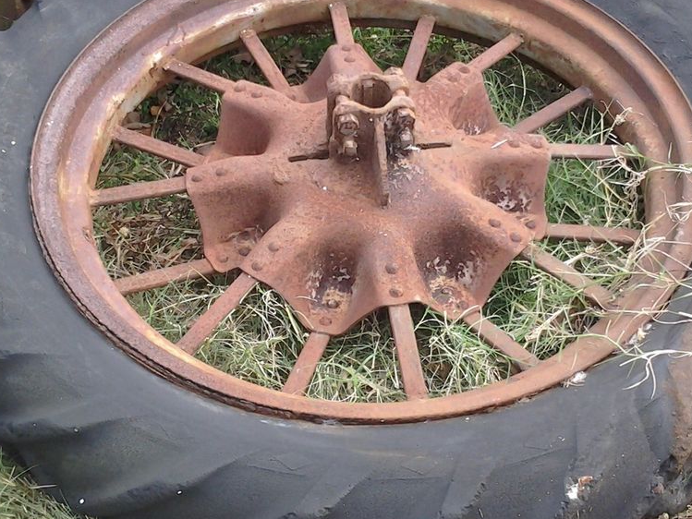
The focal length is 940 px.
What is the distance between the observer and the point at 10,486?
7.86 ft

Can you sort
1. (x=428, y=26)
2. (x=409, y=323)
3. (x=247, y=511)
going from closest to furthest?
(x=247, y=511), (x=409, y=323), (x=428, y=26)

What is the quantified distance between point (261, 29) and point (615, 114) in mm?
1117

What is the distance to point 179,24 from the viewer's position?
2.86 m

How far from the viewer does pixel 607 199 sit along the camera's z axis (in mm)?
2803

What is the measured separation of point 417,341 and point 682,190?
2.70ft

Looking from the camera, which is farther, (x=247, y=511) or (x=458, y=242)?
(x=458, y=242)

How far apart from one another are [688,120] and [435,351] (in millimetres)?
950

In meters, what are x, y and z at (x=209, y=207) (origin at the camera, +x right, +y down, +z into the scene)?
(-0.38, -0.14, 2.63)

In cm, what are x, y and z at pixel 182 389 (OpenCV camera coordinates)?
(-38, 30, 218)

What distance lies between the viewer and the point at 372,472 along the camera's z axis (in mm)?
2041

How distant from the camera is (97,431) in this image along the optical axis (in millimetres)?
2110

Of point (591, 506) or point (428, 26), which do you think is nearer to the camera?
point (591, 506)

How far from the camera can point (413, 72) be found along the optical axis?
289 cm

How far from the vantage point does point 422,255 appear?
2.57 m

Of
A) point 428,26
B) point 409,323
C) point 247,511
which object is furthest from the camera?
point 428,26

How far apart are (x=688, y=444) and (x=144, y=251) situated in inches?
67.2

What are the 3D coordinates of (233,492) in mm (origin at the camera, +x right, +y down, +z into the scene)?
(-247, 511, 2043)

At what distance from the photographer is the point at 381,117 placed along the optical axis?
2.39 m

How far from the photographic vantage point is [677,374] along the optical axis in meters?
2.20

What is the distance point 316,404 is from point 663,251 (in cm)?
101

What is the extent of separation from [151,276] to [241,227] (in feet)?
1.01

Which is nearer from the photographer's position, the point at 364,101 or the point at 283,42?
the point at 364,101
